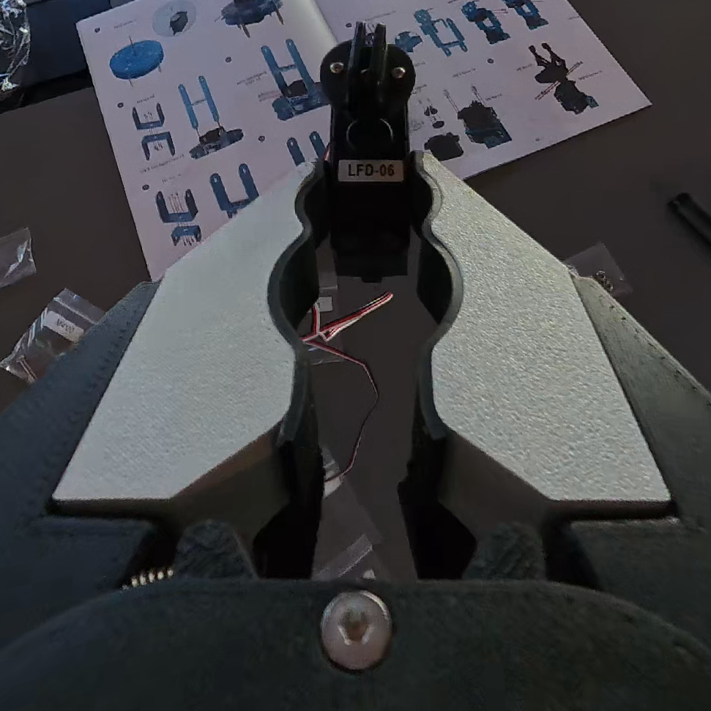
<question>Farther one, point (469, 422) or point (6, 355)? Answer in JSON.</question>
<answer>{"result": "point (6, 355)"}</answer>
<question>depth from camera for the open instruction booklet seen at (331, 4)
Report lengths in m. A rough figure will do. Answer in JSON.</question>
<answer>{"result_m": 0.47}</answer>
<question>How far back from the lens is point (65, 133)? Report lengths in m. A rough figure will do. Answer in JSON.</question>
<answer>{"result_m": 0.45}</answer>
